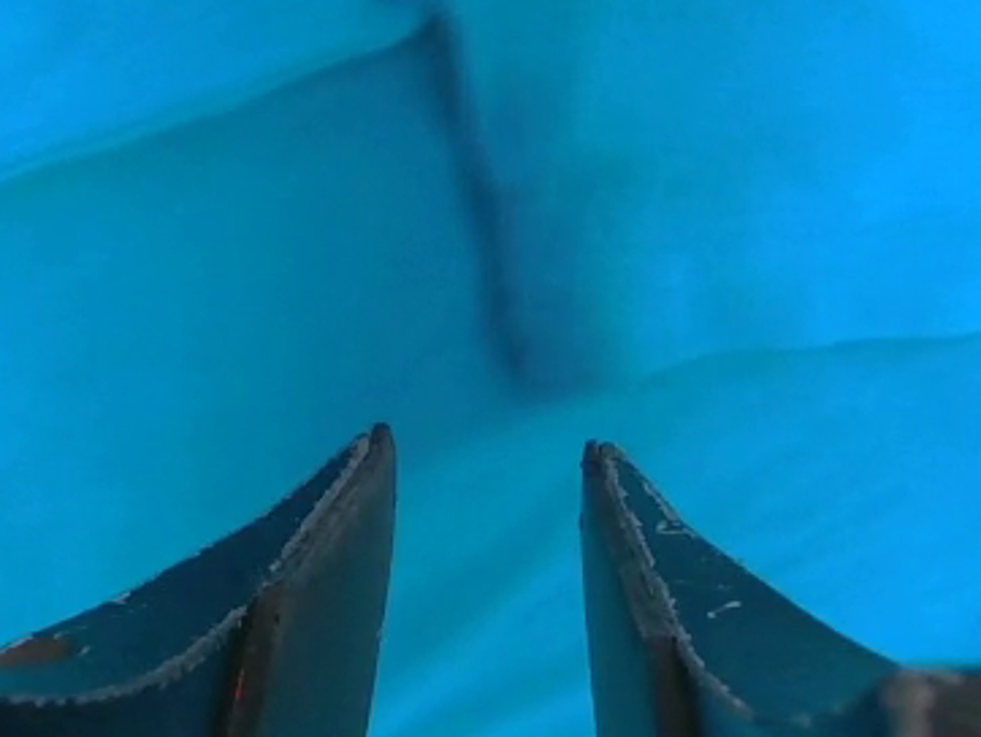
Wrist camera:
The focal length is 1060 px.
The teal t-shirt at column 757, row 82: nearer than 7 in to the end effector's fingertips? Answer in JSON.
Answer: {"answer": true}
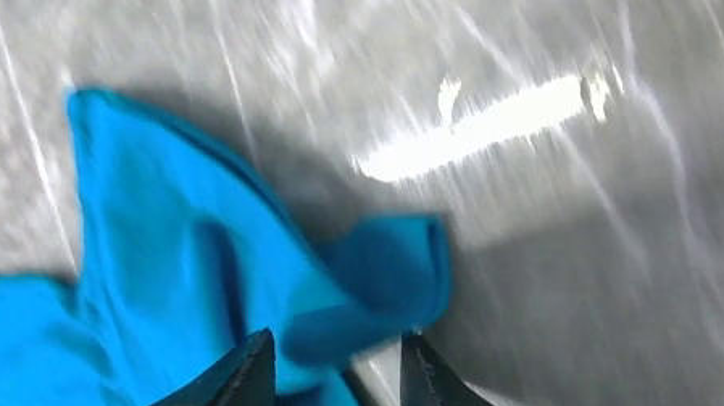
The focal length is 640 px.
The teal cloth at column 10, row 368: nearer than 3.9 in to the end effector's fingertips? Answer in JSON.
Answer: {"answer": false}
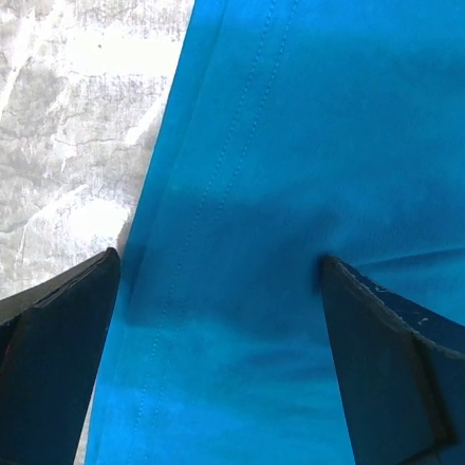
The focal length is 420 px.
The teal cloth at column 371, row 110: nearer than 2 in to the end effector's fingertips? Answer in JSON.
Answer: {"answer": false}
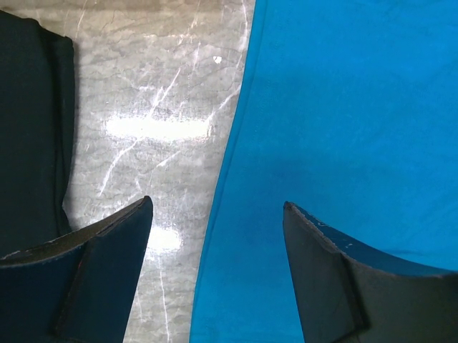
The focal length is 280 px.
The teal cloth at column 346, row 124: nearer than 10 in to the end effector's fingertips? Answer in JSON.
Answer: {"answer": true}
